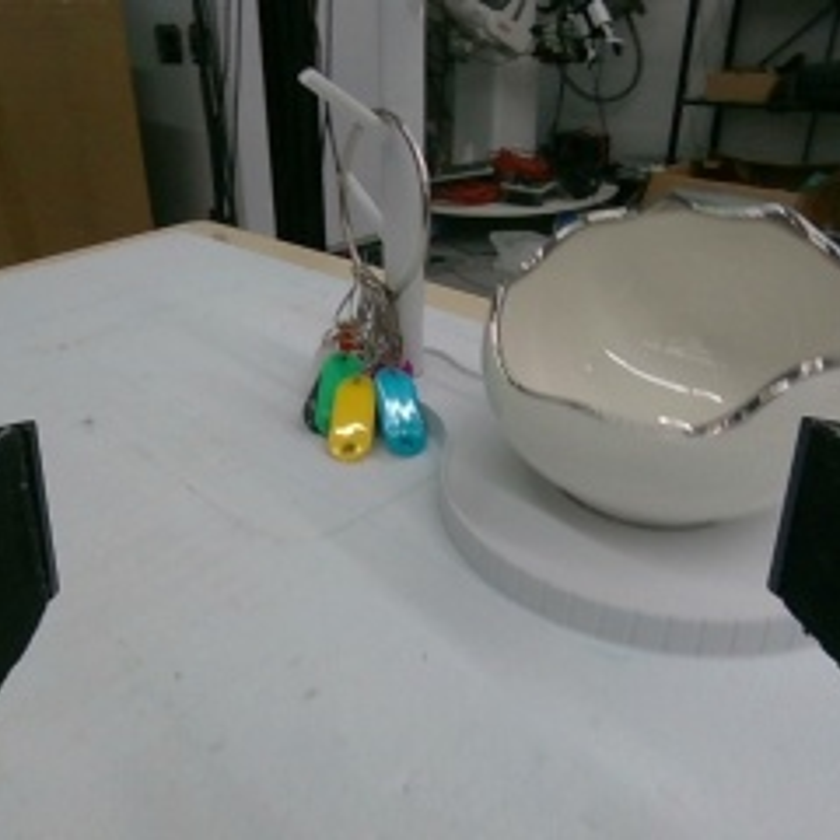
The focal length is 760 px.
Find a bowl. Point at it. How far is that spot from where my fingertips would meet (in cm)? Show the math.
Where the fingertips would meet: at (388, 463), depth: about 11.2 cm
Bowl: at (687, 330), depth: about 32.2 cm
Forward = object depth - fingertip depth = 32.2 - 11.2 = 21.0 cm
Right of the fingertips: about 14.4 cm
Down from the fingertips: about -4.4 cm
Total distance = sqrt(forward^2 + right^2 + down^2) = sqrt(21.0^2 + 14.4^2 + (-4.4)^2) = 25.8 cm
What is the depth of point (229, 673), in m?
0.248
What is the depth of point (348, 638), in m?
0.260
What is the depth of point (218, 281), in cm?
59.7
